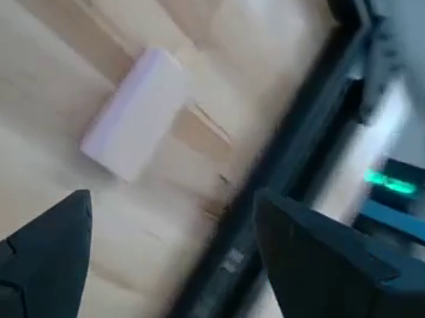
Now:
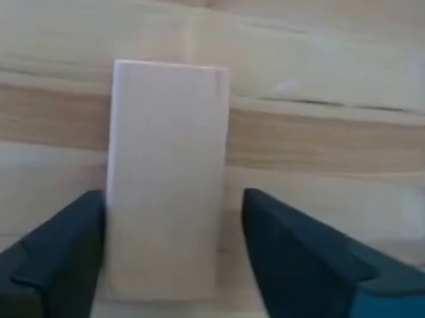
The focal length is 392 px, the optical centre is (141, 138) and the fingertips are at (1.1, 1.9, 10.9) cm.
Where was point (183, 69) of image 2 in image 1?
[179, 69]
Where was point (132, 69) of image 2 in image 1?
[168, 59]
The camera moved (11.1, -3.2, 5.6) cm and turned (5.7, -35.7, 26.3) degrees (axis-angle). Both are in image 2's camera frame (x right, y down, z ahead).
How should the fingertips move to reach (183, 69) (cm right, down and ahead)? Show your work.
Match in image 1: (179, 69)
Lens distortion: small
Corrected for the turn = (179, 69) rotated by (-5.7, 35.7, -26.3) degrees = (428, 17)
Parallax in x = 428 - 183 = 245 px
Pixels from centre = 428 - 141 = 287 px
Depth = (focal length * move right - pixels from centre * move ahead) / parallax = (392 * 11.1 - 287 * 5.6) / 245 = (4351.2 - 1607.2) / 245 = 2744 / 245 = 11.2 cm
Right of the camera = (x - centre x) * depth / focal length = (183 - 141) * 11.2 / 392 = 1.2 cm
Down from the camera = (y - centre y) * depth / focal length = (69 - 138) * 11.2 / 392 = -2.0 cm
From the fingertips = (right, down, depth) - fingertips = (1.2, -2.0, 11.2) - (1.1, 1.9, 10.9) = (0.1, -3.9, 0.3) cm
If I closed now, would that point be between the fingertips? no
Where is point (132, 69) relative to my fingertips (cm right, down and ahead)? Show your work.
Match in image 1: (168, 59)
Lens distortion: small
Corrected for the turn = (168, 59) rotated by (-5.7, 35.7, -26.3) degrees = (407, 15)
Parallax in x = 407 - 132 = 275 px
Pixels from centre = 407 - 141 = 266 px
Depth = (focal length * move right - pixels from centre * move ahead) / parallax = (392 * 11.1 - 266 * 5.6) / 275 = (4351.2 - 1489.6) / 275 = 2861.6 / 275 = 10.4 cm
Right of the camera = (x - centre x) * depth / focal length = (132 - 141) * 10.4 / 392 = -0.2 cm
Down from the camera = (y - centre y) * depth / focal length = (69 - 138) * 10.4 / 392 = -1.8 cm
From the fingertips = (right, down, depth) - fingertips = (-0.2, -1.8, 10.4) - (1.1, 1.9, 10.9) = (-1.3, -3.7, -0.5) cm
If I closed now, would that point be between the fingertips? no
